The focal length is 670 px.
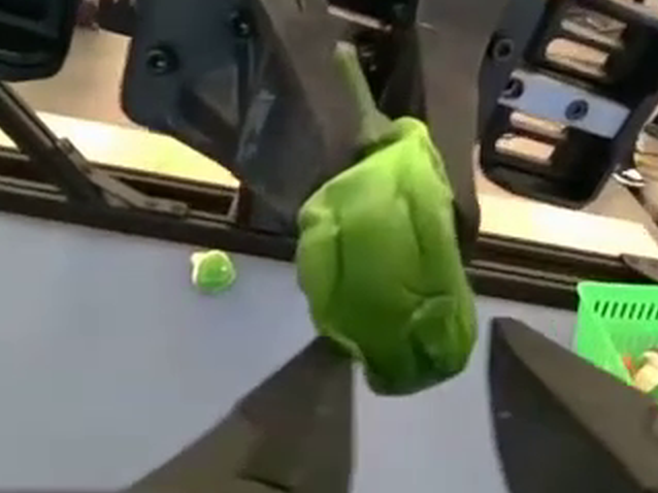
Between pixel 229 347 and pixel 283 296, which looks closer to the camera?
pixel 229 347

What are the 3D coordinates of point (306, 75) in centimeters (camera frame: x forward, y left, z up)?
(10.2, 0.3, 2.6)

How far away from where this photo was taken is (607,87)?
174mm

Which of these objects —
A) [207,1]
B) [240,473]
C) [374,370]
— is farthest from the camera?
[207,1]

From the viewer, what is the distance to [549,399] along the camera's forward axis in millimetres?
78

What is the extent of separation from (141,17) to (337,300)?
7.9 centimetres

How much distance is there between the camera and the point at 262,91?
0.375 ft

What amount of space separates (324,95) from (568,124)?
107mm

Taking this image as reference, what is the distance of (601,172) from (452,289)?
0.396 feet

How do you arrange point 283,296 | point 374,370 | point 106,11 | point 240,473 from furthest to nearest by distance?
point 283,296 > point 106,11 > point 374,370 > point 240,473

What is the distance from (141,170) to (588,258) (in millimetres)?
406

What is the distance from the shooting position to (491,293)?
1.809 ft

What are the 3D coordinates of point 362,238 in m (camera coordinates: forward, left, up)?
(0.086, -0.004, 0.001)

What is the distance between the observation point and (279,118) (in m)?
0.109

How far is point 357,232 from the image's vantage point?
0.282ft

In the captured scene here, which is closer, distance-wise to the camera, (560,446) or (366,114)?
(560,446)

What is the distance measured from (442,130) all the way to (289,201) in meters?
0.027

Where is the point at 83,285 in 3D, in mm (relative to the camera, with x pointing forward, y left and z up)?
(470, 170, -27)

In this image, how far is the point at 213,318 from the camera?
0.466 m

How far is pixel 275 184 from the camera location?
0.110m

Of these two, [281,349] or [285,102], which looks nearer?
[285,102]

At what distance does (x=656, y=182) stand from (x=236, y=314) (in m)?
3.536

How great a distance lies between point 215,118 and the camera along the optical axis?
13.5 centimetres
